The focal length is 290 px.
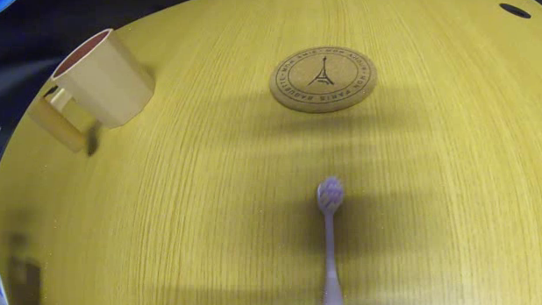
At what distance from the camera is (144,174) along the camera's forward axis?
0.22 meters

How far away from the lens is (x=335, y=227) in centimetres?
15.7

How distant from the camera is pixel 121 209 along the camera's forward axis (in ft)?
0.69

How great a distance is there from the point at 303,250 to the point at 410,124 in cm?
12.6

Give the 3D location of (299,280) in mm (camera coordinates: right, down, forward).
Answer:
(14, 82, 145)

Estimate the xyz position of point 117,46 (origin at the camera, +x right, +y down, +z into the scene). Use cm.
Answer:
(-14.9, -12.1, 22.2)

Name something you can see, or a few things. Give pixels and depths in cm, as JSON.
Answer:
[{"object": "toothbrush", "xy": [331, 264], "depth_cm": 14.2}, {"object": "coaster", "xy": [324, 79], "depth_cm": 23.0}]

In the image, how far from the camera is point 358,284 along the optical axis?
0.441 feet

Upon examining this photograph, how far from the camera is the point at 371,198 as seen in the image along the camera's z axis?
0.530 ft

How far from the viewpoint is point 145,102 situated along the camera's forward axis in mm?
278

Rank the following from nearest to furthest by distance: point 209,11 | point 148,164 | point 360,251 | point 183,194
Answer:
point 360,251 → point 183,194 → point 148,164 → point 209,11

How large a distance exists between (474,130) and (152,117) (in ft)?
0.93

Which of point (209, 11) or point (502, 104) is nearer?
point (502, 104)

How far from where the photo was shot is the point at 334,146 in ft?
0.62

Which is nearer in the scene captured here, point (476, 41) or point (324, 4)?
point (476, 41)

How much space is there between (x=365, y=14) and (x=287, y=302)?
1.121 feet

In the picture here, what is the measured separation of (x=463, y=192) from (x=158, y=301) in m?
0.22

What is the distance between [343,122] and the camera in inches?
7.89
